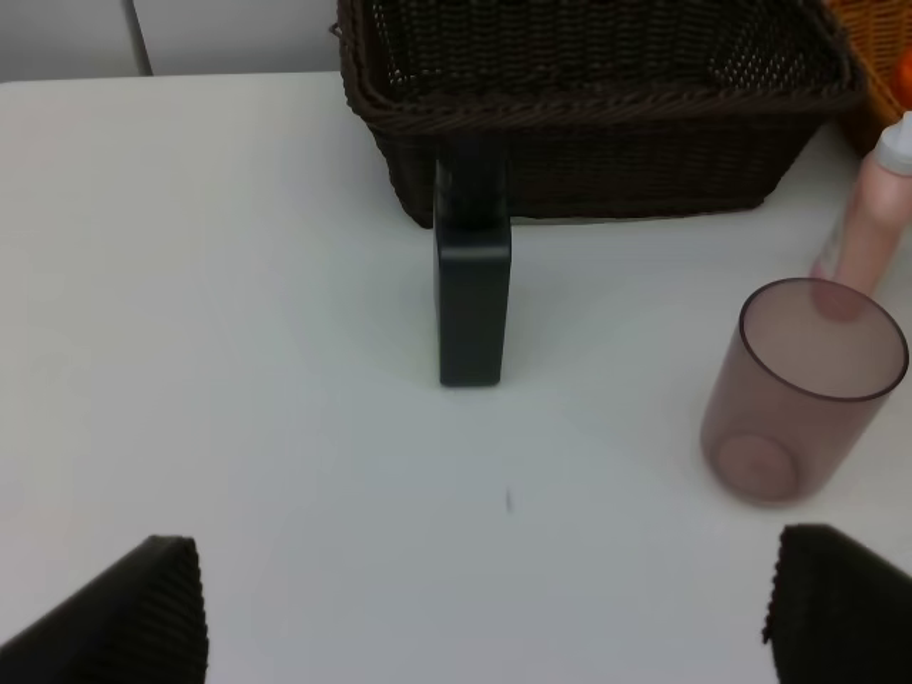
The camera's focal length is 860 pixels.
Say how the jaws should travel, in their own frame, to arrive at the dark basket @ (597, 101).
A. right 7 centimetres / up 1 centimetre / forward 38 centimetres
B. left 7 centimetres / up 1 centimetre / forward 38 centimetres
A
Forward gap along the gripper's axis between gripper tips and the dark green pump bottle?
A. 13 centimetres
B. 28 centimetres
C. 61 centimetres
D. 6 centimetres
B
